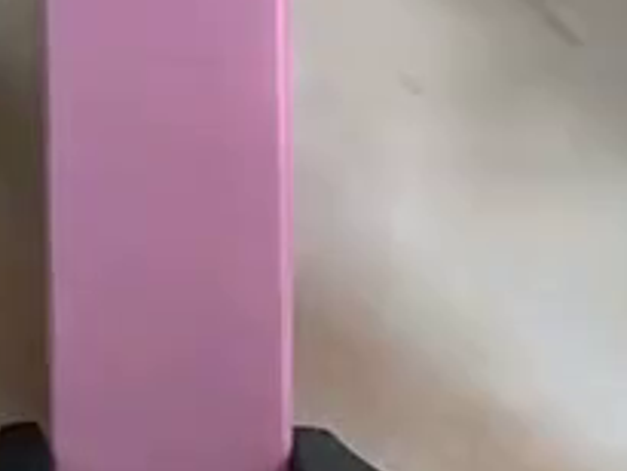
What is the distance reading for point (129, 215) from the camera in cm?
10.1

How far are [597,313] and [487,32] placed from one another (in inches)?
1.74

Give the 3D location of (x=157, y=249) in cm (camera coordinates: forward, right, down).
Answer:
(10.1, -1.6, 0.1)

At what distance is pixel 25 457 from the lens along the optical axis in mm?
91

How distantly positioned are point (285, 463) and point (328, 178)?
0.050 metres

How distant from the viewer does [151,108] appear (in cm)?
10.2

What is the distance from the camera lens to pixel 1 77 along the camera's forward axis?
120 mm

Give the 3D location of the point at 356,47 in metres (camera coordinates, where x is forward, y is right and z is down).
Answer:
(0.139, 0.005, -0.025)

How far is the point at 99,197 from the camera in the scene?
0.101 metres

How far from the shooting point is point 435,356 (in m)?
0.145

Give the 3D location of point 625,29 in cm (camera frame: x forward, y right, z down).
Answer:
(15.6, 4.4, -2.9)

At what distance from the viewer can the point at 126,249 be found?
0.330ft

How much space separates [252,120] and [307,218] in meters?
0.035

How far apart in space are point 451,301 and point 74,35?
6.9 cm

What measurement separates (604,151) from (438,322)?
0.117 ft

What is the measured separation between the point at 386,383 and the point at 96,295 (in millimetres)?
55

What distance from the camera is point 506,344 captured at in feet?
0.491

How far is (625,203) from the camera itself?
157 mm
